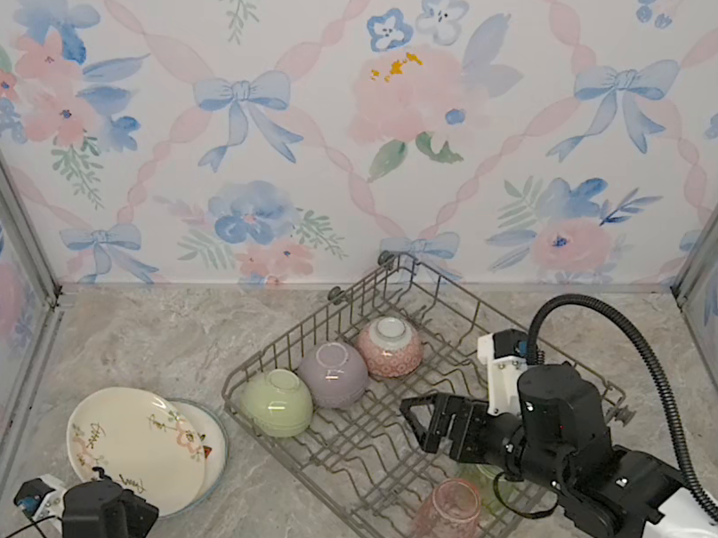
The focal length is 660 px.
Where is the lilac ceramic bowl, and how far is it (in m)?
(332, 374), 1.046 m
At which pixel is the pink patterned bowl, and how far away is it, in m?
(391, 345), 1.078 m
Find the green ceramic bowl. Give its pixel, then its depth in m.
(278, 402), 0.986 m
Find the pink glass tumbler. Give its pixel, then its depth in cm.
(447, 521), 84.6 cm
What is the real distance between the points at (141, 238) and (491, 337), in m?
0.717
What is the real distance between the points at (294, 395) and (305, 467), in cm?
10.7
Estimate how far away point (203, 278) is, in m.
1.251
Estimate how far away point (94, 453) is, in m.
0.863
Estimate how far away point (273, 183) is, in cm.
109.9
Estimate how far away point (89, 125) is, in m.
1.012
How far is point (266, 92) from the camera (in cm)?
98.0
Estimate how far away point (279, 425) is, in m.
0.978
